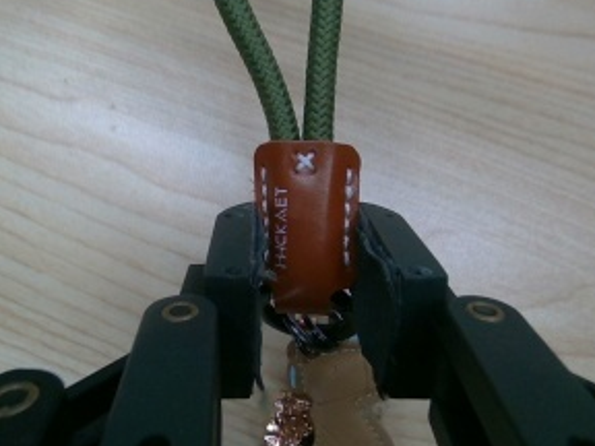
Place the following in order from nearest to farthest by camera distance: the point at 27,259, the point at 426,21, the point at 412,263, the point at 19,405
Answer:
the point at 19,405 < the point at 412,263 < the point at 27,259 < the point at 426,21

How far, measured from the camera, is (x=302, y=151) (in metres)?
0.085

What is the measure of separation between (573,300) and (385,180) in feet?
0.242

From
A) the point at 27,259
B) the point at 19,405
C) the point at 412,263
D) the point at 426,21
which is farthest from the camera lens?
the point at 426,21

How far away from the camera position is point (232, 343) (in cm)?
7.4

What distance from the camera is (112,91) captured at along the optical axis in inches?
5.97

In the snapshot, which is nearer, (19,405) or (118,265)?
(19,405)

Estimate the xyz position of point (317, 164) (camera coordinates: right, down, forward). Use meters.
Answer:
(0.004, -0.011, 0.085)

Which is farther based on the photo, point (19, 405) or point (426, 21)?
point (426, 21)

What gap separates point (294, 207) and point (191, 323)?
3.1 cm

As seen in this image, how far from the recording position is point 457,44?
0.165 meters

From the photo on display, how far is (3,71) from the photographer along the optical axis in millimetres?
149

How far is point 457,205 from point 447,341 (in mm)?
94

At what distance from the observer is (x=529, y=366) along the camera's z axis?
2.38 inches

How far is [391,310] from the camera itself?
7.5 centimetres

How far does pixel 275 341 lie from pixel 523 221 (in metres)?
0.094

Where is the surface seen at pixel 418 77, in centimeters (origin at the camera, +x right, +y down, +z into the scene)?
(4.3, -5.2, 16.2)

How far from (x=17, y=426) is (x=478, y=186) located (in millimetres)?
148

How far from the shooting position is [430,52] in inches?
6.46

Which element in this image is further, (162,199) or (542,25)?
(542,25)

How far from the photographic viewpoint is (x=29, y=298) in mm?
139

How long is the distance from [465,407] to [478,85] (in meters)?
0.128

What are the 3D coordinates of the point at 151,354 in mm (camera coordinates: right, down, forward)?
(-20, 18, 60)
